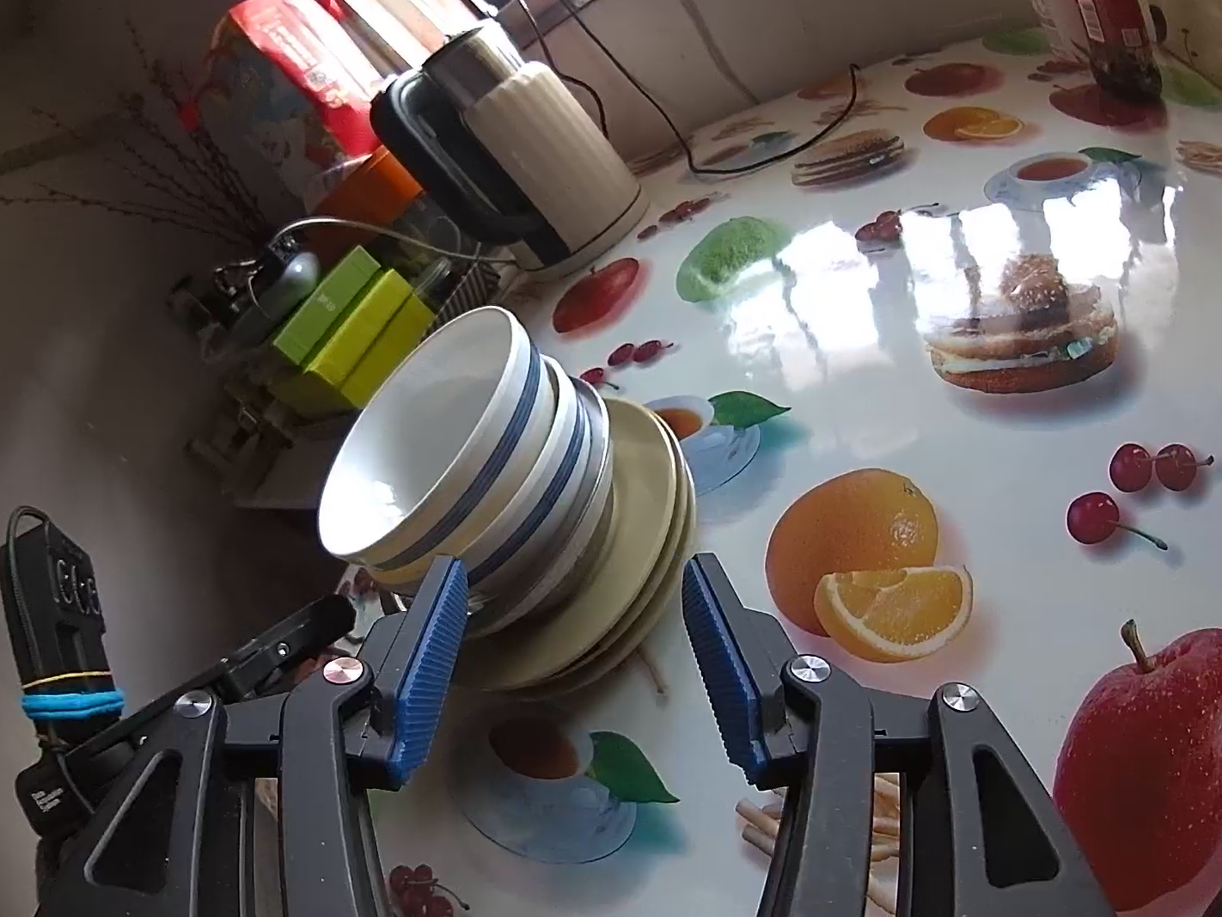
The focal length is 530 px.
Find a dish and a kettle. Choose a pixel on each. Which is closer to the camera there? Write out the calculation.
Dish: pixel (416, 424), depth ≈ 22.8 cm
Kettle: pixel (492, 134), depth ≈ 38.5 cm
Depths: 22.8 < 38.5
Answer: dish
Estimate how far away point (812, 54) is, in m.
0.423
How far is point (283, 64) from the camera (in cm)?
47.1
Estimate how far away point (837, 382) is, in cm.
21.2
